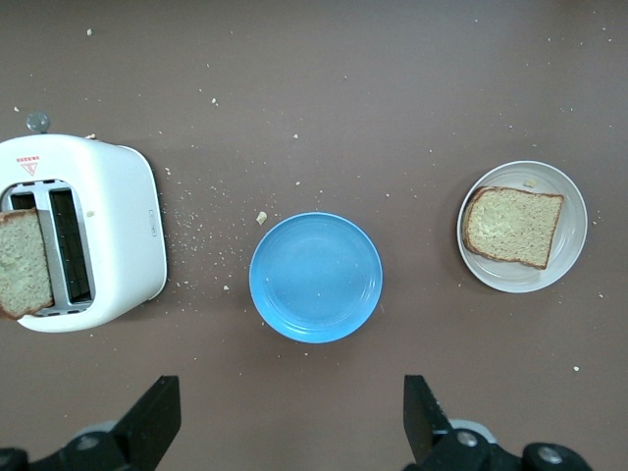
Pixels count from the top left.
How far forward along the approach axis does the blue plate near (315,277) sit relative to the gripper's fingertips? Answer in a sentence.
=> Depth-wise, along the approach, the blue plate near (315,277) lies in front of the fingers by 420mm.
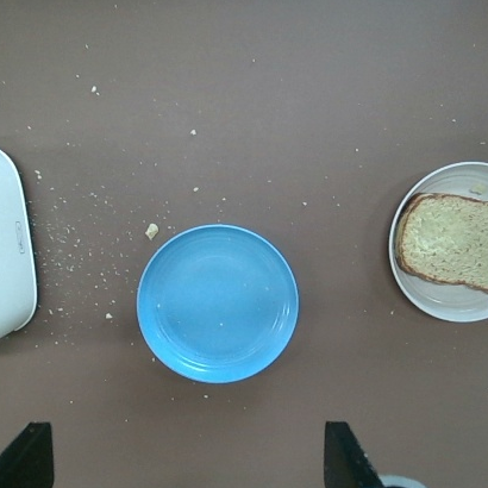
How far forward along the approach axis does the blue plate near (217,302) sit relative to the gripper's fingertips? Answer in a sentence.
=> Depth-wise, along the approach, the blue plate near (217,302) lies in front of the fingers by 420mm.
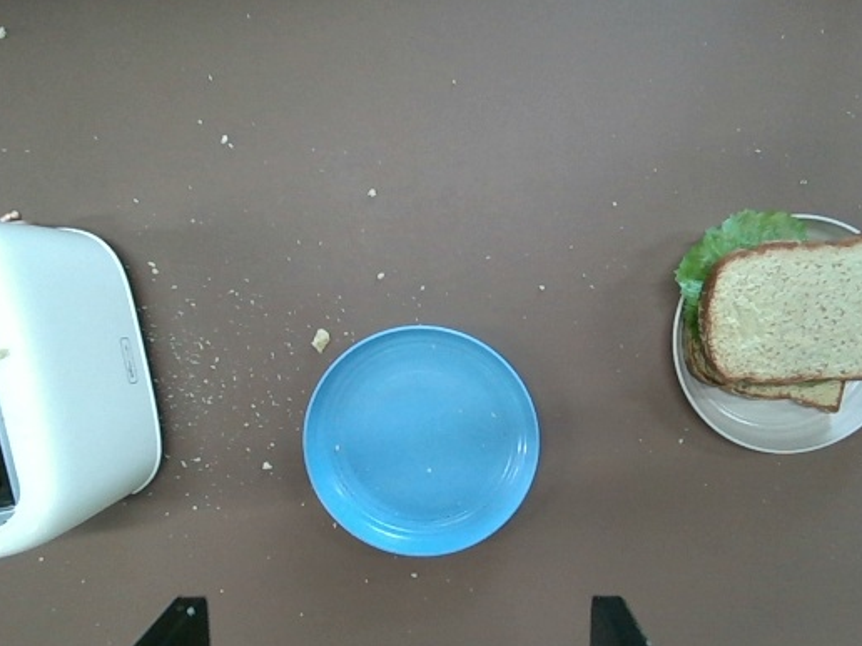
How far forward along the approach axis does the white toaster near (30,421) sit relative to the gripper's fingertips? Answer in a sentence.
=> Depth-wise, along the approach, the white toaster near (30,421) lies in front of the fingers by 239mm.
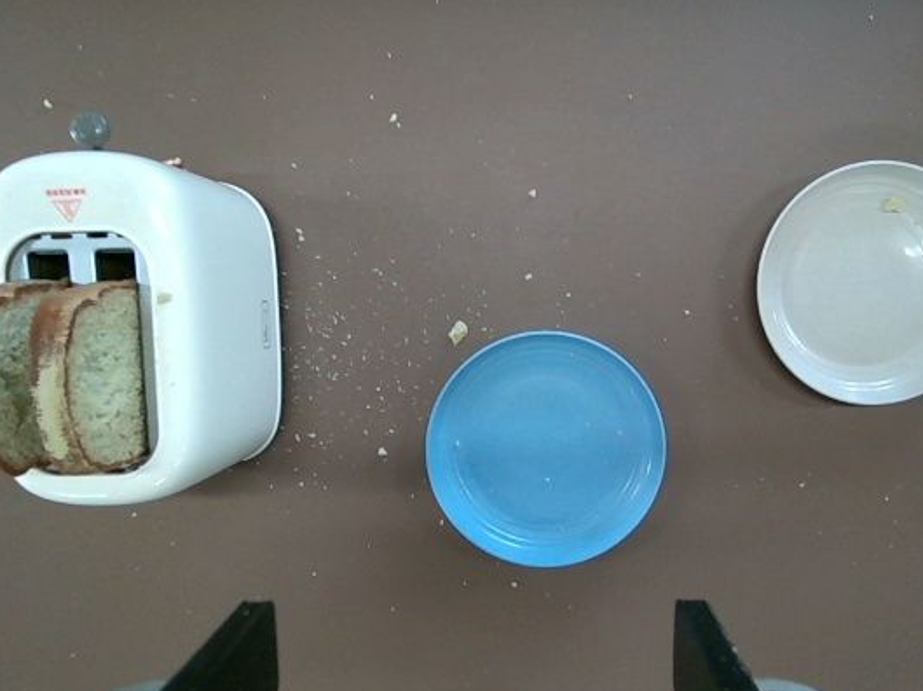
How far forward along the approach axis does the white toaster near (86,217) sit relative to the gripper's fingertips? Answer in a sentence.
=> Depth-wise, along the approach, the white toaster near (86,217) lies in front of the fingers by 254mm.
